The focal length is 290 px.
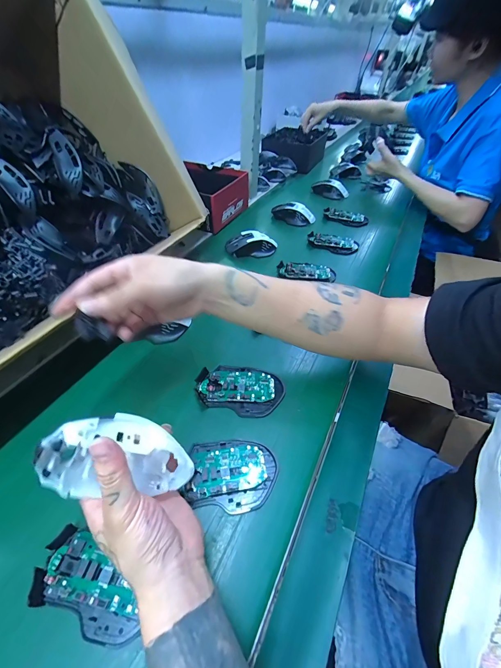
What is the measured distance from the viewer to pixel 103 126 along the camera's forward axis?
46.7 centimetres

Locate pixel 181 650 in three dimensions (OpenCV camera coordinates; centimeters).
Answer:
(-4.3, 20.0, 18.1)

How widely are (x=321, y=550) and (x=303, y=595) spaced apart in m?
0.04

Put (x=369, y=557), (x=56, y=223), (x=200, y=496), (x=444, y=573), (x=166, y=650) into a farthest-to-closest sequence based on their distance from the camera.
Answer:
(x=56, y=223)
(x=369, y=557)
(x=444, y=573)
(x=200, y=496)
(x=166, y=650)

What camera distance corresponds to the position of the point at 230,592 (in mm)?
253

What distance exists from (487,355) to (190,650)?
0.30 metres

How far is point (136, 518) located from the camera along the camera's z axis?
198 millimetres

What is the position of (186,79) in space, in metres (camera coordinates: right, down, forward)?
(-0.193, -0.773, 0.869)

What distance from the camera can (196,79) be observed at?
86.0cm

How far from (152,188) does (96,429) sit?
43.5 cm

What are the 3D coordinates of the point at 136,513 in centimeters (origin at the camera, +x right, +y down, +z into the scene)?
(-7.9, 12.5, 19.9)

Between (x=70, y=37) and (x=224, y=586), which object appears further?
(x=70, y=37)

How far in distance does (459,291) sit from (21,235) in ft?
1.80

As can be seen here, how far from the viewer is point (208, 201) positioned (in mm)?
631

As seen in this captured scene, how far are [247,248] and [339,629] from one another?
61.2 centimetres

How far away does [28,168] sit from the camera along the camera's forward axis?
1.335 feet

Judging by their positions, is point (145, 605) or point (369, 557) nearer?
point (145, 605)

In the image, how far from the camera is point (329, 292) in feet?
1.07

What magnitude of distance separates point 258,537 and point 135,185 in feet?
1.80

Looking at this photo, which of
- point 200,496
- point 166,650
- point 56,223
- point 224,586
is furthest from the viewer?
point 56,223

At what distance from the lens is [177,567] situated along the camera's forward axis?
0.668 feet

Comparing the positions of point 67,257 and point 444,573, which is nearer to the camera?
point 444,573

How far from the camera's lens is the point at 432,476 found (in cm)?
44.2
